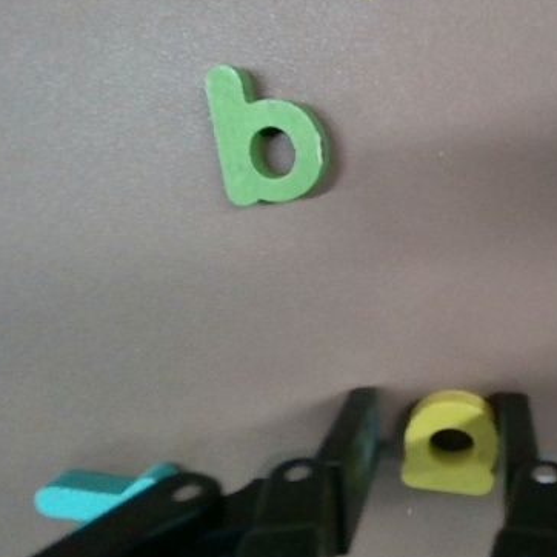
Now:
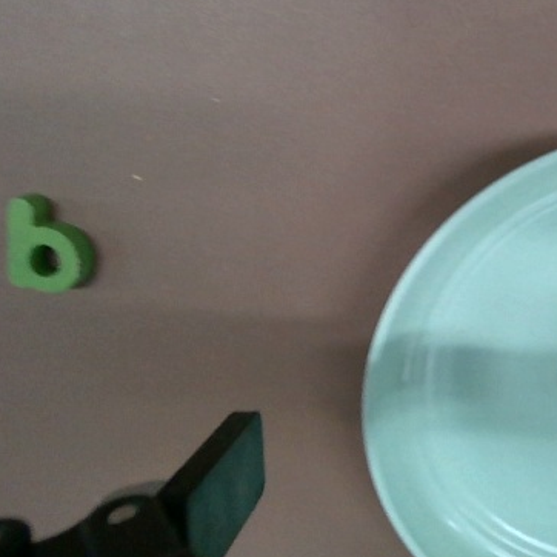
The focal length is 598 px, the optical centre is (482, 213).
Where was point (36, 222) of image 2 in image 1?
[247, 98]
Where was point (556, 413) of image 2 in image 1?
out of view
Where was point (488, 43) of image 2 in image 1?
out of view
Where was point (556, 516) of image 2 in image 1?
out of view
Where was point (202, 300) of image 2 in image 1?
[495, 158]
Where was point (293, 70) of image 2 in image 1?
out of view
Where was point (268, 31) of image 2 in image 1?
out of view
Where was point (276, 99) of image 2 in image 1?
out of view
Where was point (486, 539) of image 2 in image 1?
out of view
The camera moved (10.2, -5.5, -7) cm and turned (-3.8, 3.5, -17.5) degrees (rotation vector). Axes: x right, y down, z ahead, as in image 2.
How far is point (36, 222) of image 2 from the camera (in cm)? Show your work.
In image 1: (247, 98)
Lens distortion: too large to triangulate
Estimated depth ≈ 20.2 cm
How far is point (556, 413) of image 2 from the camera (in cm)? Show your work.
In image 1: out of view, so can't triangulate
Estimated depth ≈ 22.4 cm
